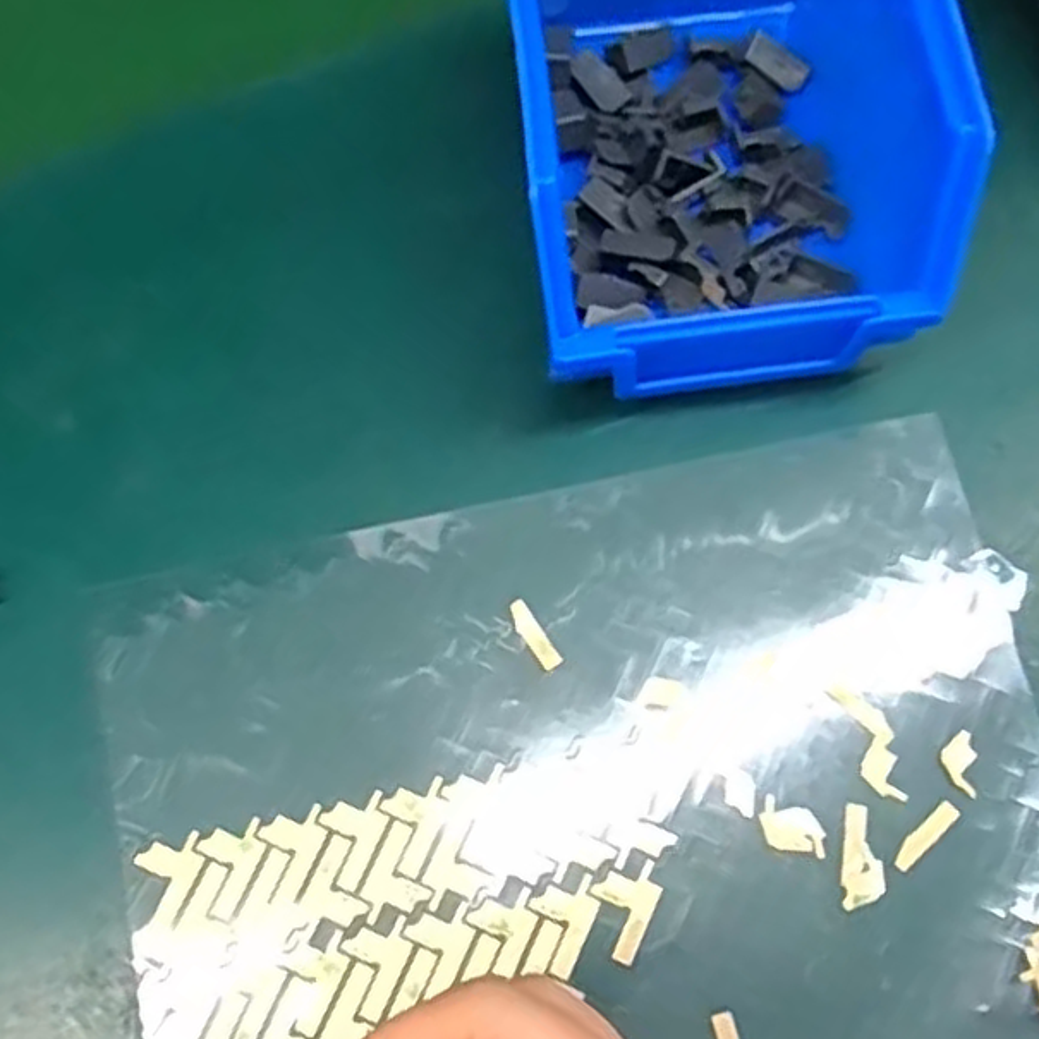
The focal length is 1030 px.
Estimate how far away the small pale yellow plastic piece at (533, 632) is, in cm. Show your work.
Edge pixels: (511, 602), (555, 669)
True span ≈ 2.2 cm
Span in pixels = √((555 − 511)² + (669 − 602)²) = 80 px
Distance from the camera = focal length × true span / span in pixels = 1030 × 2.2 / 80 = 28.3 cm
